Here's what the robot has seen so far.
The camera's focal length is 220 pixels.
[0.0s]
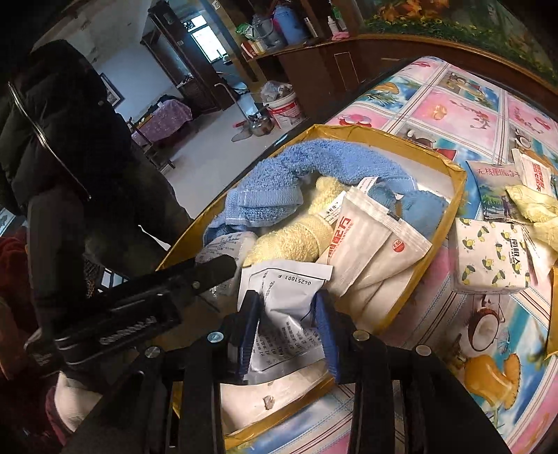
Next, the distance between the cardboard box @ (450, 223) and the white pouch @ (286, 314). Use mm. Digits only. 119
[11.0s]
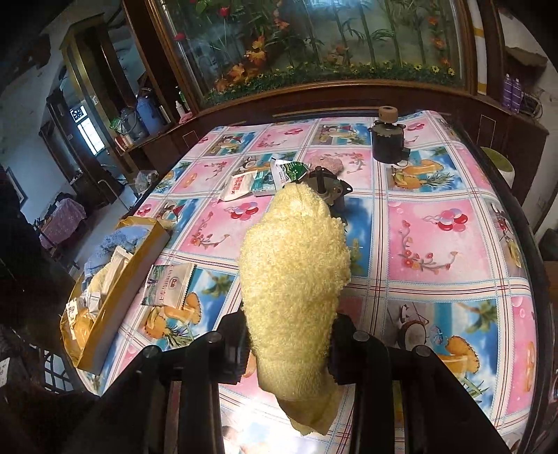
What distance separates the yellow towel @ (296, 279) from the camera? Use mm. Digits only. 87
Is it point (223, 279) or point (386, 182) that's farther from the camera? point (386, 182)
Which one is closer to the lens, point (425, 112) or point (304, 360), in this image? point (304, 360)
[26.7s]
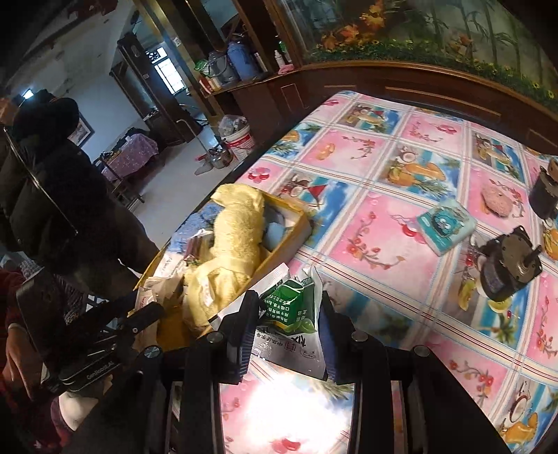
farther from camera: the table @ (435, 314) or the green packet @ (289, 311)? table
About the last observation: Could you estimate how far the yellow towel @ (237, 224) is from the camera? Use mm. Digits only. 231
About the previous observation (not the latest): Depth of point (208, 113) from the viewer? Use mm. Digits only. 1232
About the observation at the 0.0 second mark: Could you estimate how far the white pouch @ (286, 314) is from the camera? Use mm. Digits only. 111
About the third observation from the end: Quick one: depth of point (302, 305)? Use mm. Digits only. 114
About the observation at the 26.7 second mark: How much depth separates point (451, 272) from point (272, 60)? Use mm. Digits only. 921
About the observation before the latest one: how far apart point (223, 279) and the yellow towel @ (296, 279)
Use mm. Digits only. 190
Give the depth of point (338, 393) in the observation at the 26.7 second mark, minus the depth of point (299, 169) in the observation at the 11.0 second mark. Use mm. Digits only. -126
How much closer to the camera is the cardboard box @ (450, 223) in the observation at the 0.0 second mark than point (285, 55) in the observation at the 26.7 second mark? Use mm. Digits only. 935
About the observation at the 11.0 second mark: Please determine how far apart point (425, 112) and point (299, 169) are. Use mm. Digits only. 411
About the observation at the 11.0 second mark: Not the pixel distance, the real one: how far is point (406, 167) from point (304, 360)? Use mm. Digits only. 348
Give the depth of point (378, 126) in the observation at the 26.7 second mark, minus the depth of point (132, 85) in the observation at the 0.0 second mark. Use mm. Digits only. -2355
